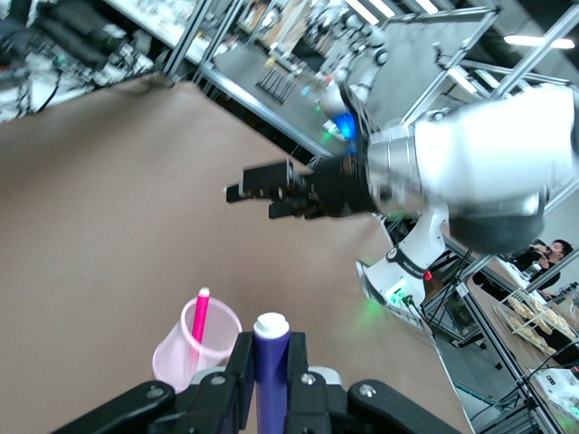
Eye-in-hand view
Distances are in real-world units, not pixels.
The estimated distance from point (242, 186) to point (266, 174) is 4 cm.
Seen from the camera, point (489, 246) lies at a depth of 34 cm.
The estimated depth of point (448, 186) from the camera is 32 cm.
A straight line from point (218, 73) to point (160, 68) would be 70 cm long.
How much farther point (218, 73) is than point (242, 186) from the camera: 163 cm.
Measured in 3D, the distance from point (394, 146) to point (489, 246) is 14 cm.
